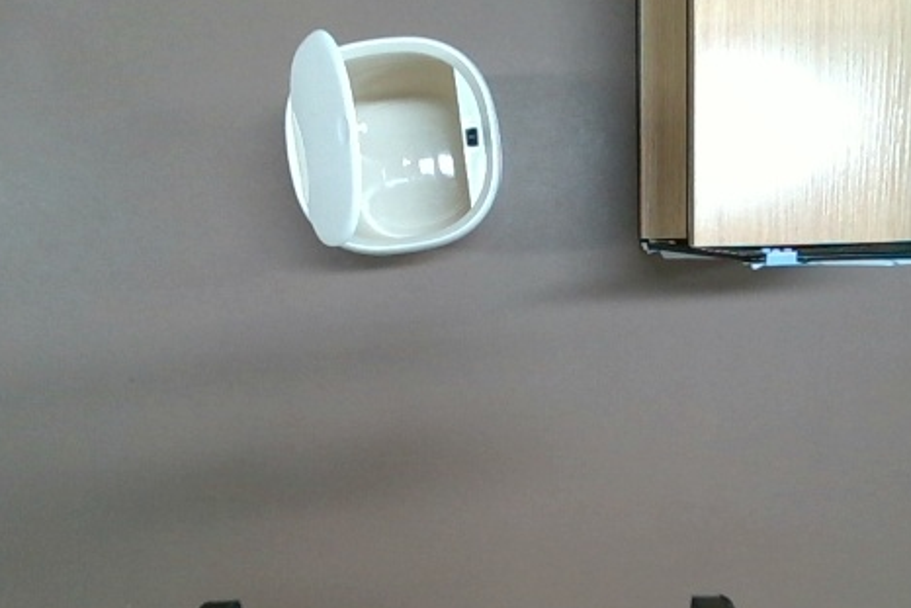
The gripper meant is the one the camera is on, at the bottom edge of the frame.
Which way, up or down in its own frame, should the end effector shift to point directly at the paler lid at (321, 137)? up
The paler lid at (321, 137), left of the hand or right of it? left
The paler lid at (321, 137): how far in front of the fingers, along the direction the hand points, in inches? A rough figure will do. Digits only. 12
